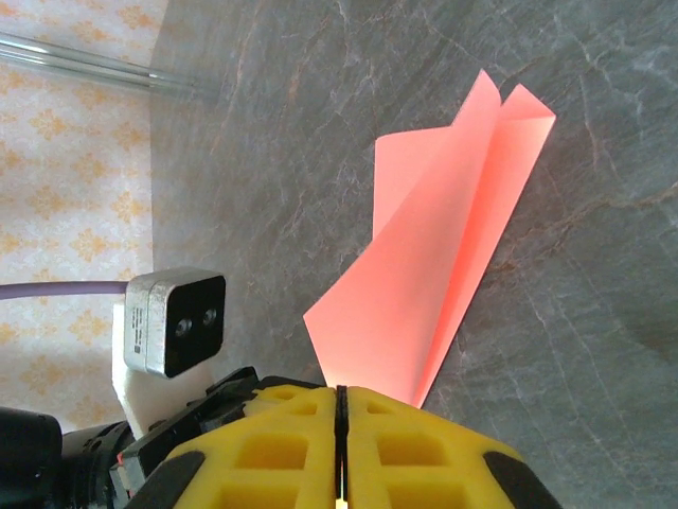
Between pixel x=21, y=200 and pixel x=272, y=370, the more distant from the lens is pixel x=21, y=200.
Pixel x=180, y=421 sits 177 mm from the camera.
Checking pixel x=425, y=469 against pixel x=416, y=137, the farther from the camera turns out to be pixel x=416, y=137.
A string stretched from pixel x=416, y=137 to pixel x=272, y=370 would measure 195 mm.
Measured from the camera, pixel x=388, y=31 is 188 mm away.
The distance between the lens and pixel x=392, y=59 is 186 mm.
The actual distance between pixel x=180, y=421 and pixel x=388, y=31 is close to 196 mm.
